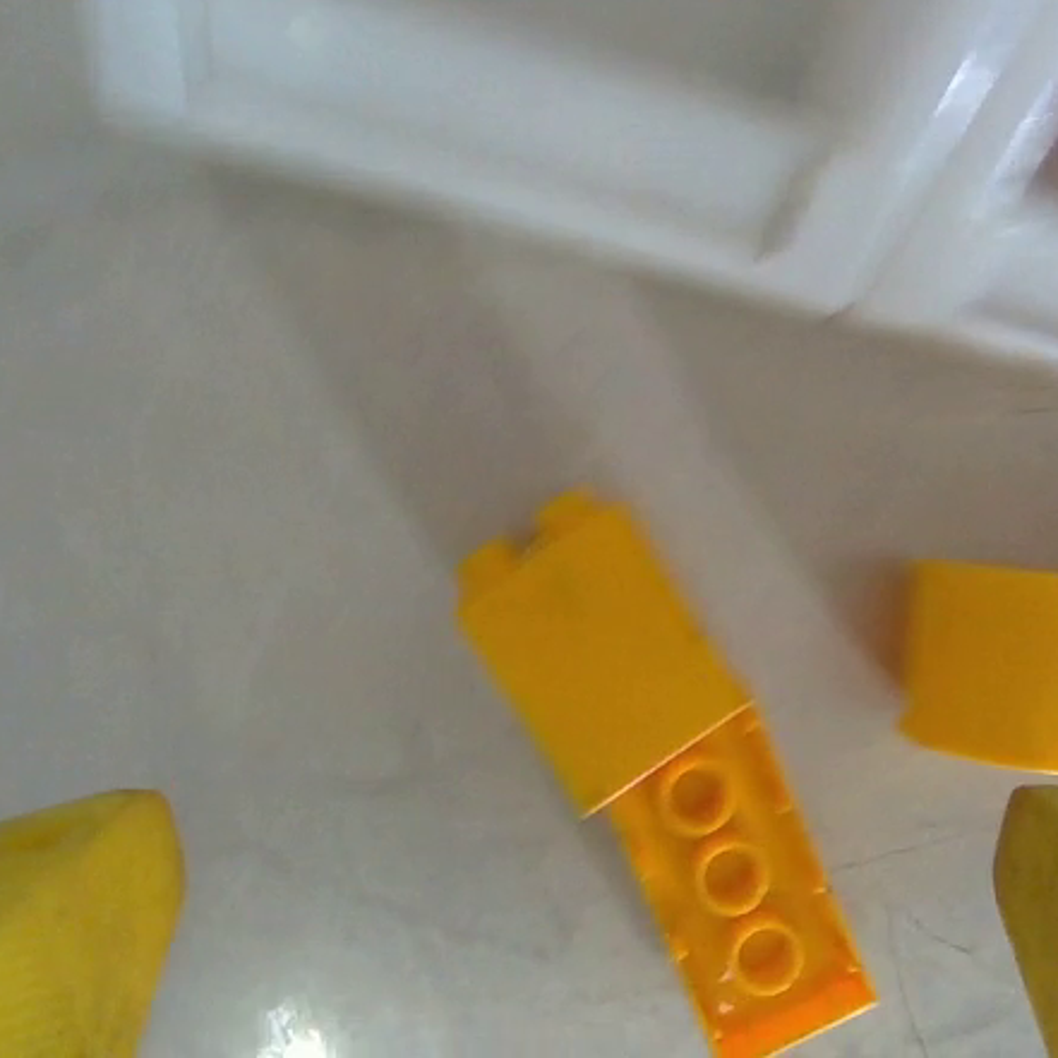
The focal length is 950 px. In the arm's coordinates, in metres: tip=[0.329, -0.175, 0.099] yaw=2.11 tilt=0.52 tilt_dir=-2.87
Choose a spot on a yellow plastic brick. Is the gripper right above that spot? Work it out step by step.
Yellow plastic brick: at (1037, 672)
Going straight down, the gripper lands at: (532, 727)
Gap right in the image ≈ 0.080 m
Gap up in the image ≈ 0.007 m
Image right, in the arm's axes = (cos(yaw), sin(yaw)) = (cos(2.11), sin(2.11)) = (-0.513, 0.858)
Image up, in the arm's axes = (-sin(yaw), cos(yaw)) = (-0.858, -0.513)
Move = gap right × image right + gap up × image up = 0.080 × (-0.513, 0.858) + 0.007 × (-0.858, -0.513) = (-0.047, 0.065) m
New position = tip + move = (0.329, -0.175) + (-0.047, 0.065) = (0.282, -0.110) m
Distance to move = √((-0.047)² + 0.065²) = 0.080 m
Lined up (within 0.02 m)? 0.080 ≥ 0.02, so no
